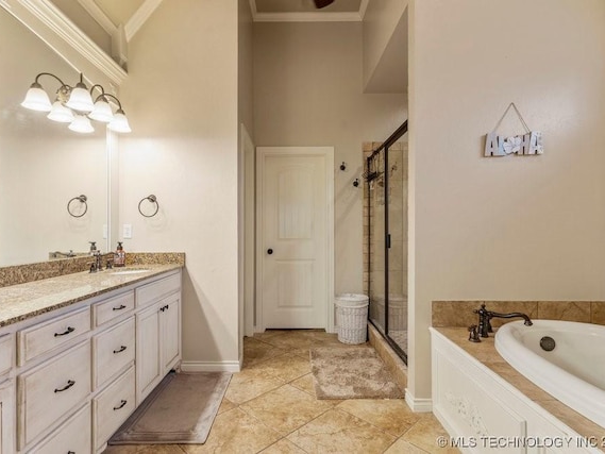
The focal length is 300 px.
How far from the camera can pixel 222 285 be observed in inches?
94.8

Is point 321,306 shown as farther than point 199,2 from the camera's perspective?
Yes

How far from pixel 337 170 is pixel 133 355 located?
2.57m

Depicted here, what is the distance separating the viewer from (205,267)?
2.41 m

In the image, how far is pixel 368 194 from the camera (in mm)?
3391

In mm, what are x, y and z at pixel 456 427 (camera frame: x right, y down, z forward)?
(797, 1044, 1615)

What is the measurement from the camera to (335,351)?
2855mm

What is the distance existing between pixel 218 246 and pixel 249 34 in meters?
2.27

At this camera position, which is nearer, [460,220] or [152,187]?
[460,220]

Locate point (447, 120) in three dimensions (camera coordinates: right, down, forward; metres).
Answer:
(0.89, -0.66, 1.92)

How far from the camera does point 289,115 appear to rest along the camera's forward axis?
341 cm

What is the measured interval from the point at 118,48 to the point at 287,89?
1.68 meters

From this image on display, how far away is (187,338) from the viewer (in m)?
2.40

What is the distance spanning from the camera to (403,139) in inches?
96.5

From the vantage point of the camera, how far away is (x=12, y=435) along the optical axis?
98cm

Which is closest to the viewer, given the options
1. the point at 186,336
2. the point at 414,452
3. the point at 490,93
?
the point at 414,452

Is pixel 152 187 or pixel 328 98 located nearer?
pixel 152 187

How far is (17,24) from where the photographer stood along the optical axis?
1600mm

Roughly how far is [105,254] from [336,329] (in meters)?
2.36

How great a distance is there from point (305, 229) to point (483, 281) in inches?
74.7

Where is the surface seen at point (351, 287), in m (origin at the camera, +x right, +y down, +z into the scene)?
(0.54, 0.68, 3.42)

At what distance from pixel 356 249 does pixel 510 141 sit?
183cm

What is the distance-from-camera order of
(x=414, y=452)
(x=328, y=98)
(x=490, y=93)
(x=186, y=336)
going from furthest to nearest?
(x=328, y=98)
(x=186, y=336)
(x=490, y=93)
(x=414, y=452)
